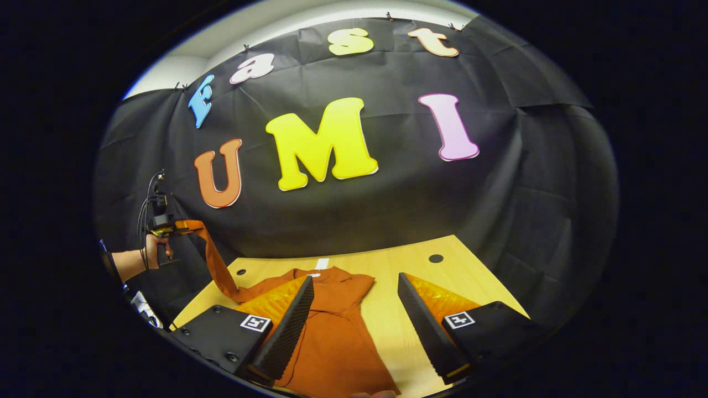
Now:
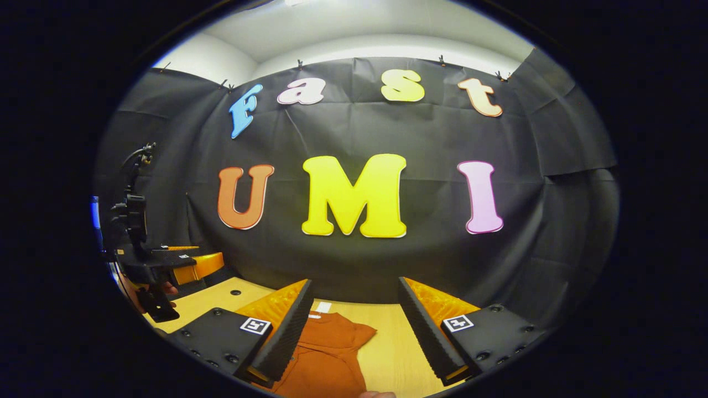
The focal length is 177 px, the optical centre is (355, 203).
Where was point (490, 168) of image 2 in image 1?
[454, 99]
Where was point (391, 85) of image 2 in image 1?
[338, 43]
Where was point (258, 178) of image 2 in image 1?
[229, 153]
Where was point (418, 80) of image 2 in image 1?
[365, 35]
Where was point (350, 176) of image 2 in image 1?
[312, 125]
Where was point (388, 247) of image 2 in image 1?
[365, 185]
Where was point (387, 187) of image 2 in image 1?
[349, 127]
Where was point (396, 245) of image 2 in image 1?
[373, 182]
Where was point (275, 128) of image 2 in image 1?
[234, 105]
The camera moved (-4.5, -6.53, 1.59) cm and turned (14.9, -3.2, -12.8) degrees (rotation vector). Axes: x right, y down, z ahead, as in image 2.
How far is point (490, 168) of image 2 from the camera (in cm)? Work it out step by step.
Match in image 1: (454, 99)
Lens distortion: too large to triangulate
Estimated depth ≈ 54.3 cm
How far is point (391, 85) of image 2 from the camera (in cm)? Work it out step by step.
Match in image 1: (338, 43)
Lens distortion: too large to triangulate
Estimated depth ≈ 63.5 cm
